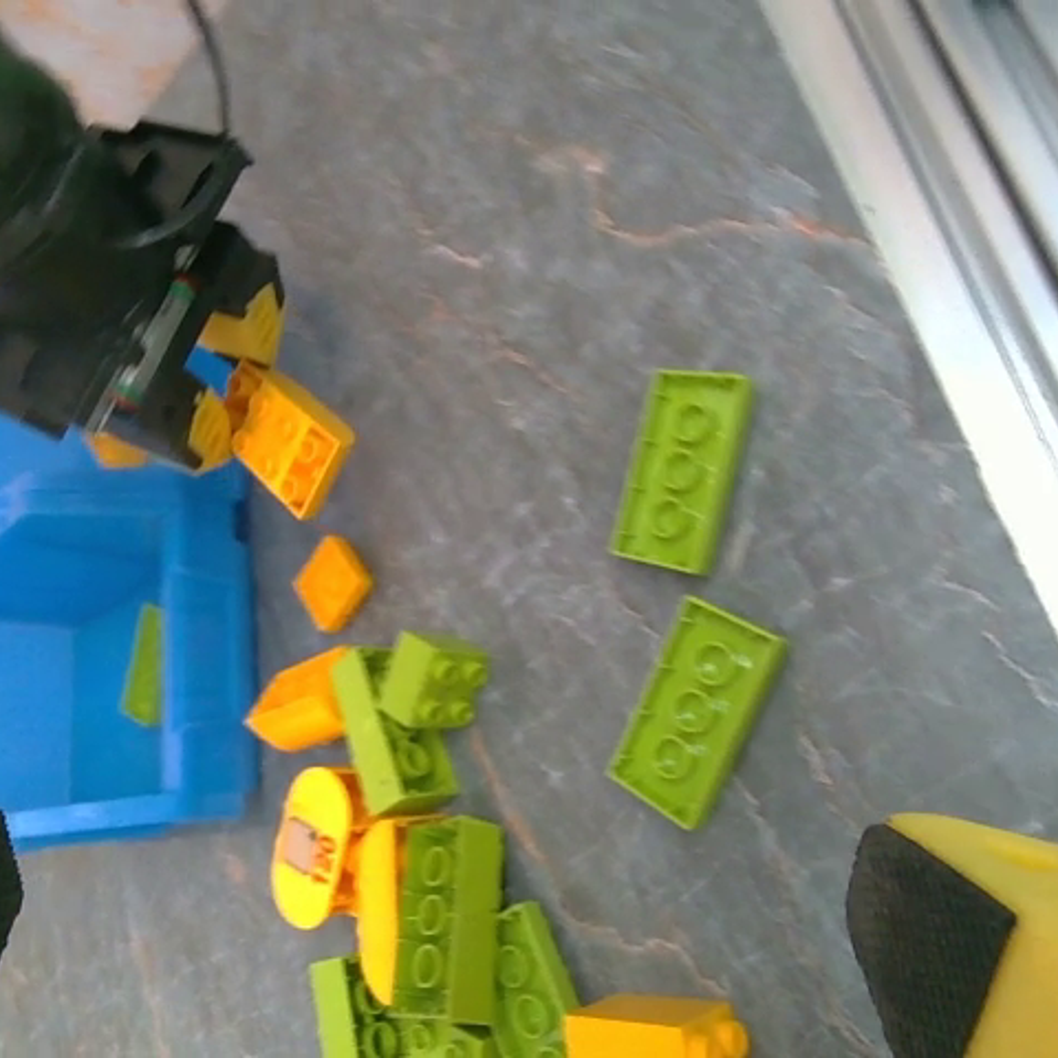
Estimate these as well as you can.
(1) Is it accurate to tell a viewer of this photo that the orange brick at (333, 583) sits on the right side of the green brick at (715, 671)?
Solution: no
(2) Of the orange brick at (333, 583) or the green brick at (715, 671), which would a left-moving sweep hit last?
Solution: the orange brick
